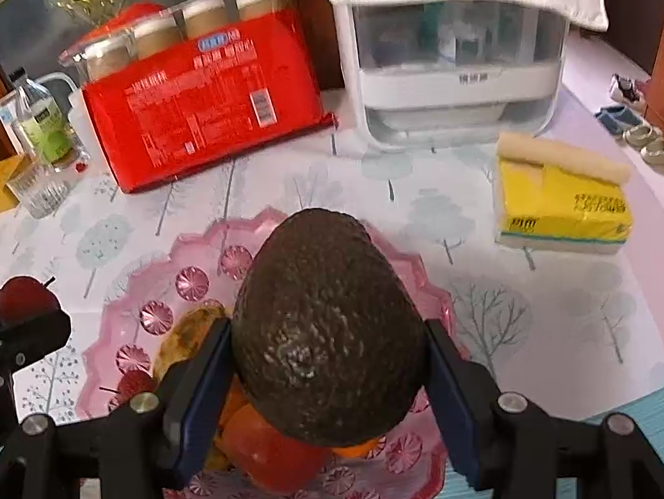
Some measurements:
- To pass between the dark avocado and the yellow pack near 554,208 without going around either, which side of the yellow pack should the fingers skim past, left or right?
- left
- If someone wrote a plus sign in front of their answer for the length of the dark avocado minus the length of the red package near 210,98, did they err?
- yes
- If this image were projected onto a thin translucent screen, which side of the red package would the yellow pack seem to be on, right or left, to someone standing beside the projector?
- right
- If the photo is rotated 90 degrees clockwise, which ends up farther left: the dark avocado or the red package?
- the dark avocado
- If the two were slid sideways, each keeping its distance from the camera, until they overlapped in the picture, which of the red fruit near 277,463 or the dark avocado would be on top?
- the dark avocado
- Which side of the red package would you tap to send it away from the middle of the picture, right or left?
- right
